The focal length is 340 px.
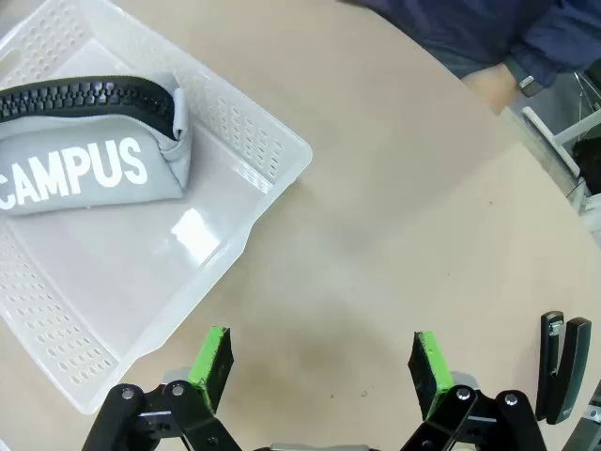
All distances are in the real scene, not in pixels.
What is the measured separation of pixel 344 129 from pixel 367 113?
25 millimetres

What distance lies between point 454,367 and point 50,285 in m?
0.335

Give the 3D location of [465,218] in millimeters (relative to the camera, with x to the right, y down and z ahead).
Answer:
(134, -14, 247)

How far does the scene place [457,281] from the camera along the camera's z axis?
0.778 feet

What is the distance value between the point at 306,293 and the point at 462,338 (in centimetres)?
12.4

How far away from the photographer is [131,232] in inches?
9.87

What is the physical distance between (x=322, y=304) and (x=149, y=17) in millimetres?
332

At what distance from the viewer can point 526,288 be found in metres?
0.235

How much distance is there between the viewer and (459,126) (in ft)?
0.851

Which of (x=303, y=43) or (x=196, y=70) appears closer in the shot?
(x=196, y=70)

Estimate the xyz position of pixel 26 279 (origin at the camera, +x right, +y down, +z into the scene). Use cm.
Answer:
(-21.4, 3.5, 21.2)

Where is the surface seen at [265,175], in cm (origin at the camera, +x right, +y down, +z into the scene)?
(-2.2, -4.5, 25.0)

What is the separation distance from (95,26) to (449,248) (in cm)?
37.4

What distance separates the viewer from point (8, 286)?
184 millimetres

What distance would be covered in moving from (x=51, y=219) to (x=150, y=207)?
0.105 meters

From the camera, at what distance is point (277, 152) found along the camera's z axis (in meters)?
0.211

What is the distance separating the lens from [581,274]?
237mm

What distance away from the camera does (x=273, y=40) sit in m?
0.276

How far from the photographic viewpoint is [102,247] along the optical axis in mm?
250
